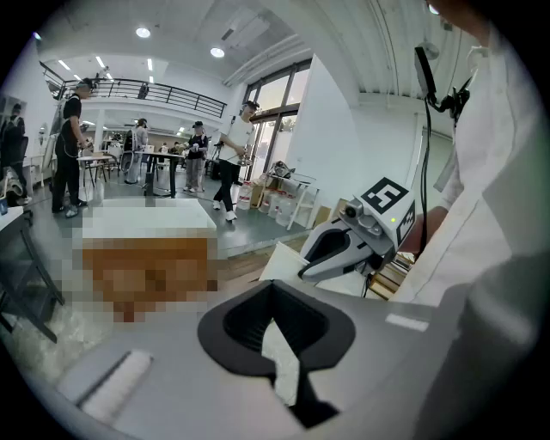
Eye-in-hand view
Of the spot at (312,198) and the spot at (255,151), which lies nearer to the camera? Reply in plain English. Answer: I'd say the spot at (312,198).
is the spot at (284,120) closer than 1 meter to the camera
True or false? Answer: False
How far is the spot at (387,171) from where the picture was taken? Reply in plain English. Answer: Depth: 1.44 meters.
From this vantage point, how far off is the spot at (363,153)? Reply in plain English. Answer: Around 1.64 meters.
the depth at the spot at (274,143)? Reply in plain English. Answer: Looks like 3.23 meters.
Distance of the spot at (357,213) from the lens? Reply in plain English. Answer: Looks like 0.17 meters.
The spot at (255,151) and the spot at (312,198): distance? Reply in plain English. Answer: Somewhere around 2.67 meters.
